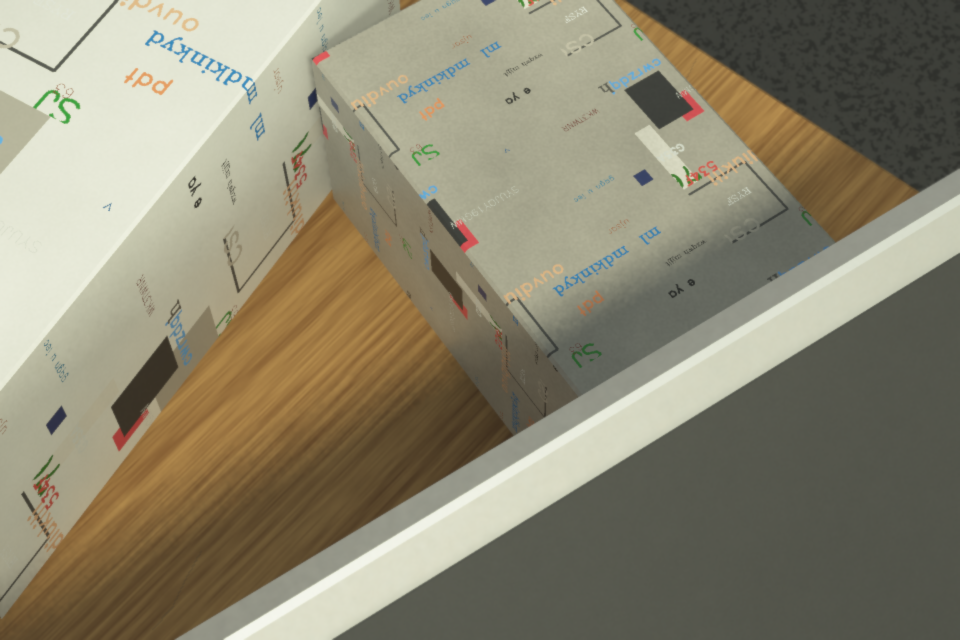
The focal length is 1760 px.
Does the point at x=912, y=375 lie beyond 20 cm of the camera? yes
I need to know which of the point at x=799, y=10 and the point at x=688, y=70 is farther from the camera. point at x=799, y=10
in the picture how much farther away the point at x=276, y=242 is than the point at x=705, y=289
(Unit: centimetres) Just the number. 7.3
